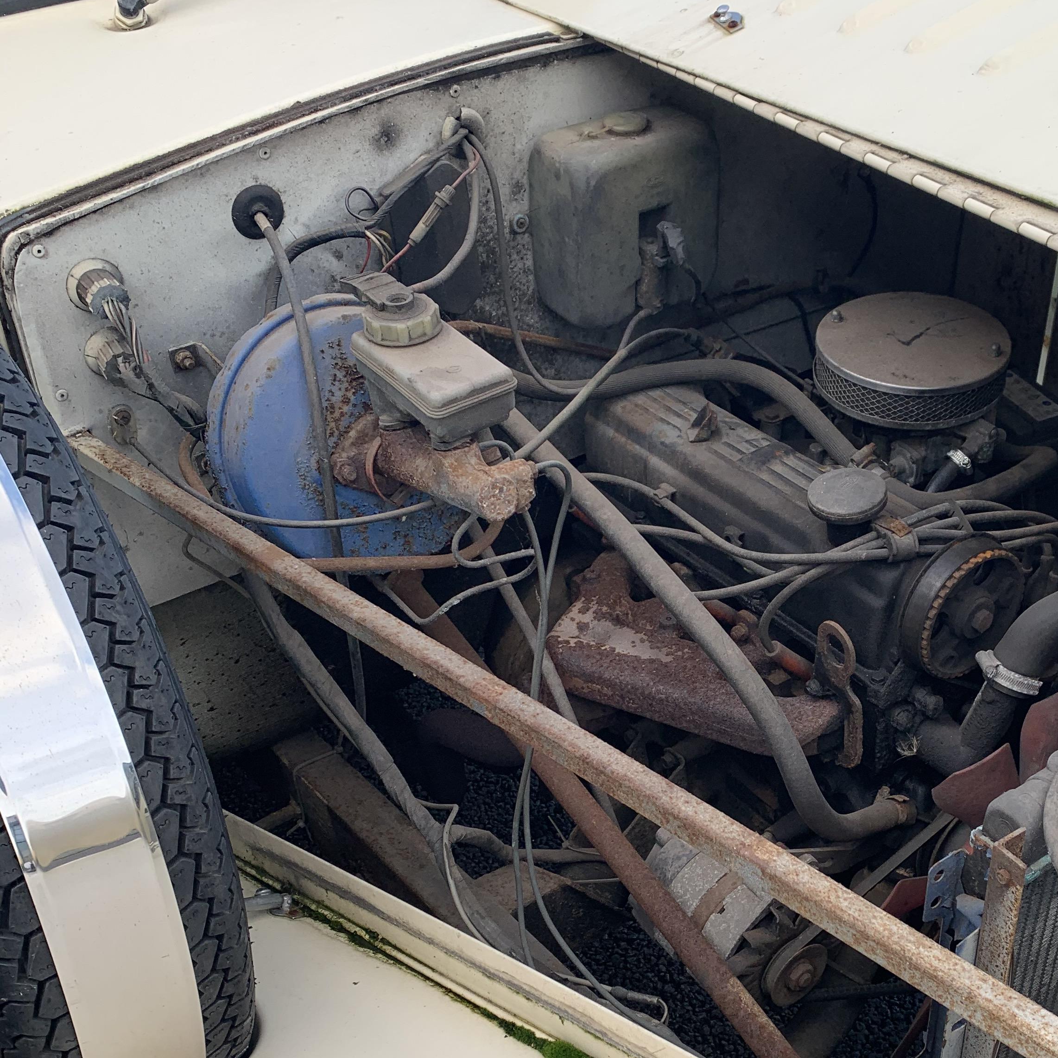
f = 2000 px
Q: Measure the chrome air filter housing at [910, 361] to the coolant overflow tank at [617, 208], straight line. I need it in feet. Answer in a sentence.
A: In the real scene, the chrome air filter housing at [910, 361] and the coolant overflow tank at [617, 208] are separated by 1.2 feet, point to point.
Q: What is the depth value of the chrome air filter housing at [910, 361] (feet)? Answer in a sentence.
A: From where the picture was taken, the chrome air filter housing at [910, 361] is about 6.6 feet away.
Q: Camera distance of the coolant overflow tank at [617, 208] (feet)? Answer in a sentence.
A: Looking through the camera, the coolant overflow tank at [617, 208] is about 6.9 feet away.
